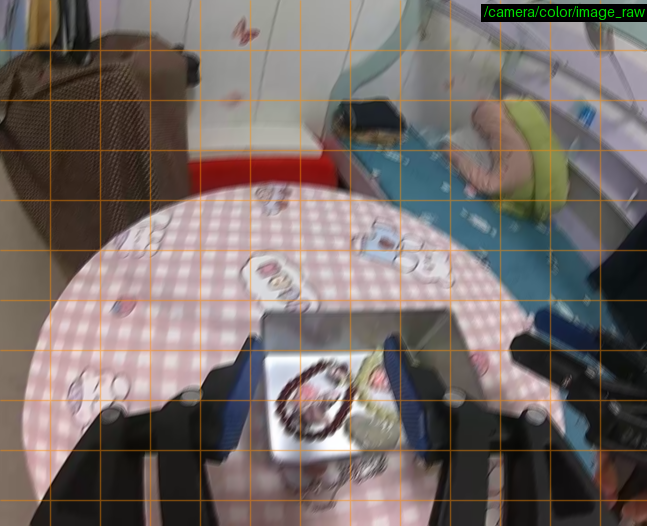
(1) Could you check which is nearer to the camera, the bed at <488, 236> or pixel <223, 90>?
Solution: bed at <488, 236>
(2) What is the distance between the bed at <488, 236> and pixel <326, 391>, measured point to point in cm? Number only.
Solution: 104.2
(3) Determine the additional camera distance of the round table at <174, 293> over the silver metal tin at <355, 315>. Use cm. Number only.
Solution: 5.3
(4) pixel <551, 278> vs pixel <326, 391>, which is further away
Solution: pixel <551, 278>
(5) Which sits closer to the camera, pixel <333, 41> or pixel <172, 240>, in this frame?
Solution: pixel <172, 240>
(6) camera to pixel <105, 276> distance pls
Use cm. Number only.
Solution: 23.9
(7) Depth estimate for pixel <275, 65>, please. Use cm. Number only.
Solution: 116.6
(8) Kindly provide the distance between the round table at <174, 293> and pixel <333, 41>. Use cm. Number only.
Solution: 145.1
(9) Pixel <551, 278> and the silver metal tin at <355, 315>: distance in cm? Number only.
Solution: 117.7
